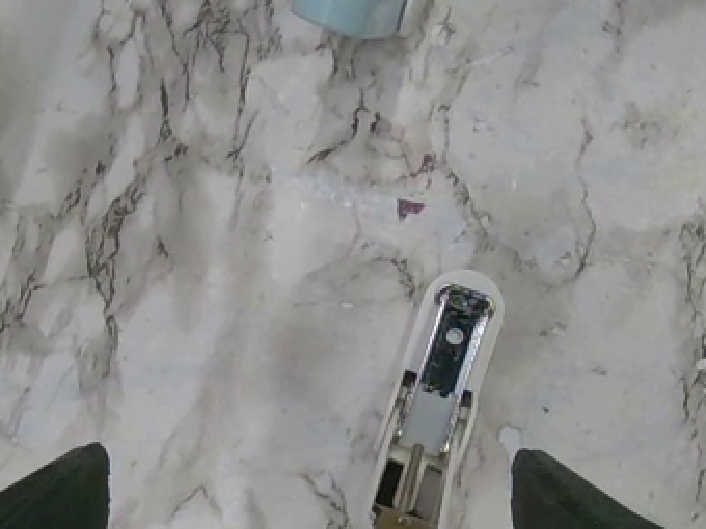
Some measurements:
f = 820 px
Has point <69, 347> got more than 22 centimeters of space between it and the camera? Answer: Yes.
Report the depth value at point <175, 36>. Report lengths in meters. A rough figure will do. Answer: 0.30 meters.
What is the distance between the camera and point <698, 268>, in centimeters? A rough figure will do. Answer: 28 centimeters.
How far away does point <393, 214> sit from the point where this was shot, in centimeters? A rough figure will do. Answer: 28 centimeters.
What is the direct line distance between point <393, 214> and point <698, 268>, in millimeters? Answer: 104 millimeters.
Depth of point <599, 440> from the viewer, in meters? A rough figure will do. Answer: 0.27 meters.
